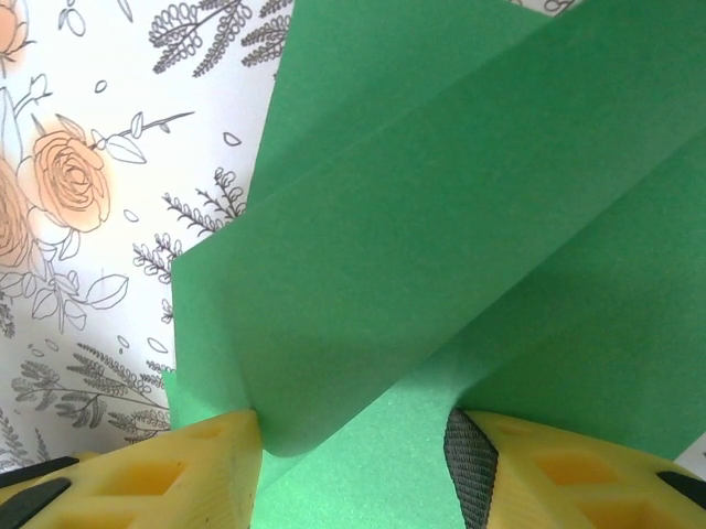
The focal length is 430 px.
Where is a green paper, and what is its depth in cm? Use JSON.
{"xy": [312, 302], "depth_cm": 9.1}
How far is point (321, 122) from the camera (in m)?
0.081
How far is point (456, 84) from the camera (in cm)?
7.0
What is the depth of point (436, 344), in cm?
8.7
